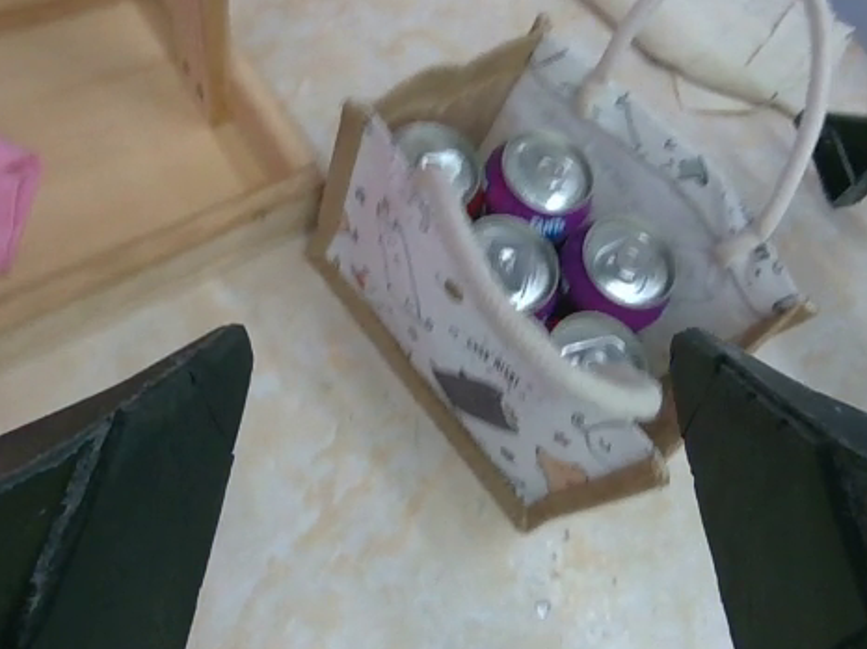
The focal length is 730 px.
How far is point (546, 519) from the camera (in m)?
0.402
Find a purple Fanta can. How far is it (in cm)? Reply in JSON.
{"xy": [540, 177], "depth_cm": 39.6}
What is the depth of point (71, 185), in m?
0.445
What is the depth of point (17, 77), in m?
0.469
